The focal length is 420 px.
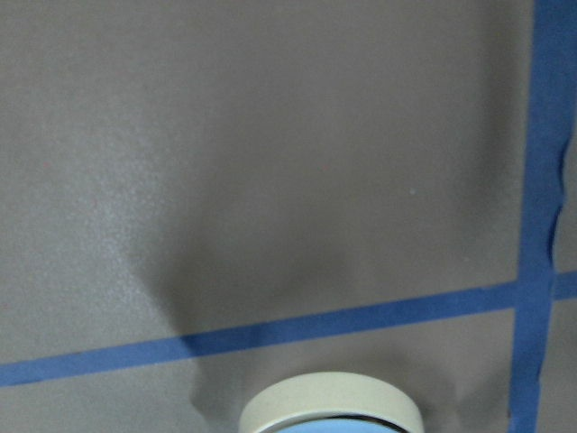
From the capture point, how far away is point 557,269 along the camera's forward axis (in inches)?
5.00

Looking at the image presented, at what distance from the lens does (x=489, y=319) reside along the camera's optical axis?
13.9cm

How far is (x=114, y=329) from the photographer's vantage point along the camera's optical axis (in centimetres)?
14.3

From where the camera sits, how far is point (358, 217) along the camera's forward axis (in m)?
0.12

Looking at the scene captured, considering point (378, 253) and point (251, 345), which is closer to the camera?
point (378, 253)

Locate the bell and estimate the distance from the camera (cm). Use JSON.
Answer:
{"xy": [330, 411], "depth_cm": 13.4}

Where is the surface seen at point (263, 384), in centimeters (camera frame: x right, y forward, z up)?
(-0.9, 15.8, -6.3)

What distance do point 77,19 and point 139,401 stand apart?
13.8 centimetres

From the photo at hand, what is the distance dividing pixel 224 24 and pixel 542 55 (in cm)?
7.2

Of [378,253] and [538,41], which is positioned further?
[378,253]

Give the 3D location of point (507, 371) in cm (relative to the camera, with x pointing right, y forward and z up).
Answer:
(8.0, 15.3, -5.6)

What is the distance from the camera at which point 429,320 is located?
0.14 metres

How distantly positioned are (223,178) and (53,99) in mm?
44

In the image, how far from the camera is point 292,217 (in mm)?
118

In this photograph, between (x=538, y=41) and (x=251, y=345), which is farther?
(x=251, y=345)

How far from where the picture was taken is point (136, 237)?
122 millimetres

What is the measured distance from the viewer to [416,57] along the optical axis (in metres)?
0.10
